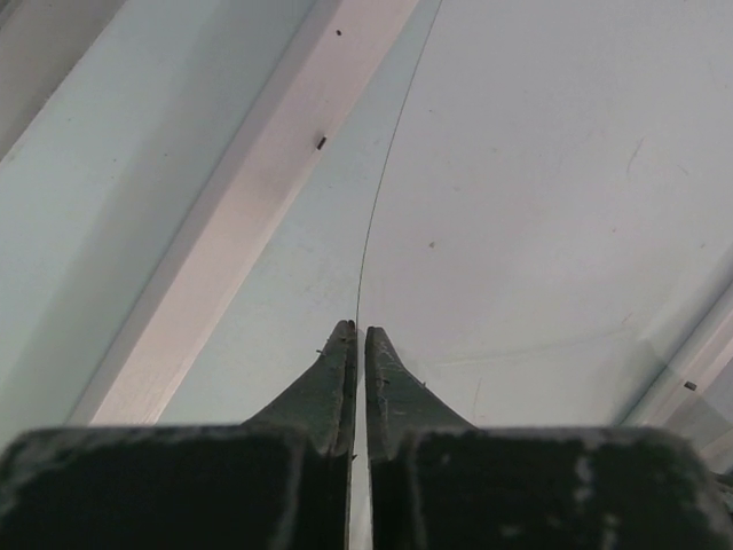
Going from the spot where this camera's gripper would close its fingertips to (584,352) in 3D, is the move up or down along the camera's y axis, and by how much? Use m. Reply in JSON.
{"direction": "down", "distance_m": 0.029}

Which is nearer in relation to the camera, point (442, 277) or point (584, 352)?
point (442, 277)

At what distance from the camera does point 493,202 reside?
0.742ft

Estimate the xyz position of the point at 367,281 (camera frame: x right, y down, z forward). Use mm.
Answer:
(0, 3, 216)

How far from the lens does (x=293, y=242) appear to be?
0.194 metres

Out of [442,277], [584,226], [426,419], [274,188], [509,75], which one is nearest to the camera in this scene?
[426,419]

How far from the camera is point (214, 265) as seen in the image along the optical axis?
16.9cm

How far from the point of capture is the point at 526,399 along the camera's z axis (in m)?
0.297

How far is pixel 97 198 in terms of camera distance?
16.0cm

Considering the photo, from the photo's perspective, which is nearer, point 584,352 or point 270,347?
point 270,347

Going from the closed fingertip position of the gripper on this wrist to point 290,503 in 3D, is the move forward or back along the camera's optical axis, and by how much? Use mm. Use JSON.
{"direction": "back", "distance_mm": 115}

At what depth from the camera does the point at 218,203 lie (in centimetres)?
16.7

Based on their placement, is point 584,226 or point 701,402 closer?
point 584,226

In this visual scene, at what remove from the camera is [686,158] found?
10.50 inches

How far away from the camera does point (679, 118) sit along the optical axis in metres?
0.252

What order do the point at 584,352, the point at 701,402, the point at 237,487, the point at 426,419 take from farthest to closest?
the point at 701,402, the point at 584,352, the point at 426,419, the point at 237,487

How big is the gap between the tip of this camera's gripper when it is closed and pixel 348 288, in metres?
0.065

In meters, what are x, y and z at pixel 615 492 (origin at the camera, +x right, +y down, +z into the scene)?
(0.016, 0.014, 0.031)

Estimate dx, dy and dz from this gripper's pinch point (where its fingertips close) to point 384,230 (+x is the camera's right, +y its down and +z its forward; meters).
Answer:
(0.008, -0.037, 0.059)

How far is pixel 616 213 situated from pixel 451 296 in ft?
0.345

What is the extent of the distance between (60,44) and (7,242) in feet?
0.206

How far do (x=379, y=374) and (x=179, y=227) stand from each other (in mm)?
107

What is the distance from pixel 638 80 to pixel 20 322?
0.277 meters

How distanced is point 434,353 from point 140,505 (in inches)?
8.88

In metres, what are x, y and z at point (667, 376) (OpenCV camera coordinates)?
(0.213, 0.072, 0.344)

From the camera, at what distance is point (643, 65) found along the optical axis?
229 millimetres

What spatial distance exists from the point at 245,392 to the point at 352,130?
11.8cm
